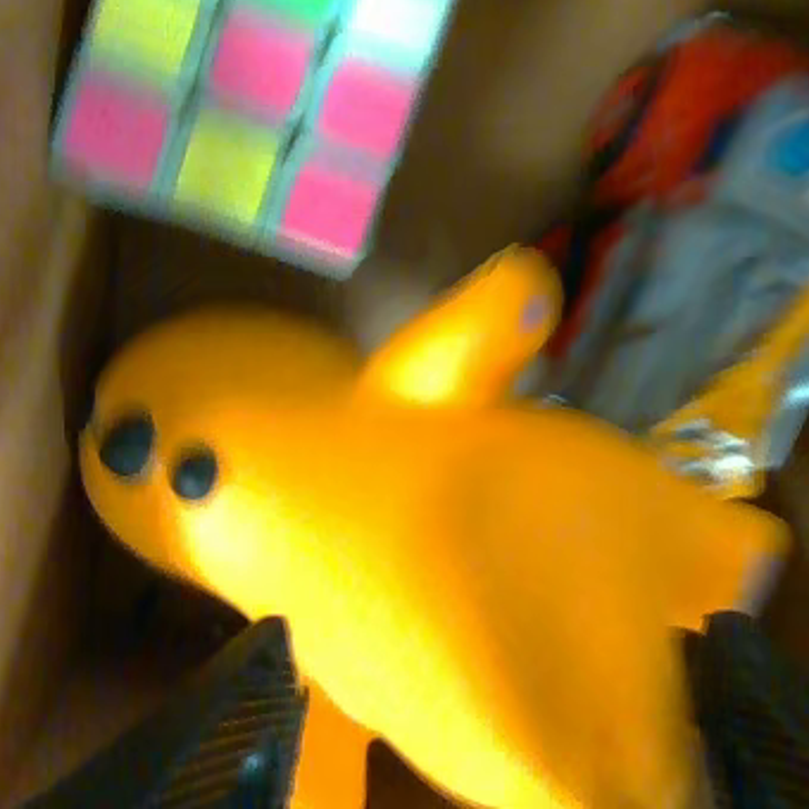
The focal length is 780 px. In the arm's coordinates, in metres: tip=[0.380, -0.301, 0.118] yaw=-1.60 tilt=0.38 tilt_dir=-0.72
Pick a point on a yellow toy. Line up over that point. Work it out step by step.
Yellow toy: at (481, 550)
Going straight down, the gripper lands at: (459, 570)
Error right in the picture ≈ 0.004 m
Error up in the picture ≈ 0.002 m
Picture right, in the arm's axes = (cos(yaw), sin(yaw)) = (cos(-1.60), sin(-1.60)) = (-0.029, -1.000)
Picture up, in the arm's axes = (-sin(yaw), cos(yaw)) = (1.000, -0.029)
Move = error right × picture right + error up × picture up = 0.004 × (-0.029, -1.000) + 0.002 × (1.000, -0.029) = (0.002, -0.004) m
Target = tip + move = (0.380, -0.301) + (0.002, -0.004) = (0.382, -0.305) m
Distance to move = √(0.002² + (-0.004)²) = 0.004 m
Lined up before moving (within 0.02 m)? 0.004 < 0.02, so yes
